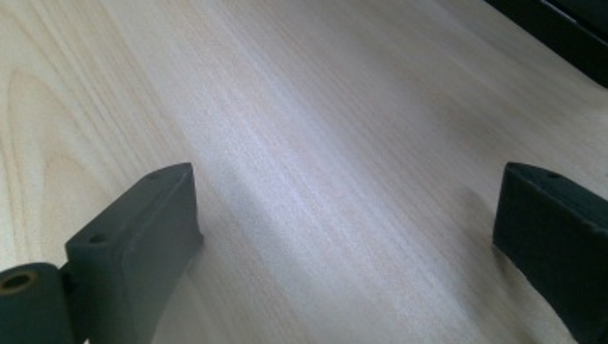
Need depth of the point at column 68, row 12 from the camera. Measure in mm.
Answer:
Its depth is about 147 mm.
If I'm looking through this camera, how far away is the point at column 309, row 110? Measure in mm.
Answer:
121 mm from the camera.
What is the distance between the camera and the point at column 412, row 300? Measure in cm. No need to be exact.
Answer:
9 cm or so.
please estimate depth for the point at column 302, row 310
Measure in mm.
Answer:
93 mm, roughly.
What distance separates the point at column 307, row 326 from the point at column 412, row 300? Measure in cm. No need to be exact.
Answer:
Best guess: 3 cm.
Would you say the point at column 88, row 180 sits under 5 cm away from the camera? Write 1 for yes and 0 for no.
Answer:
0
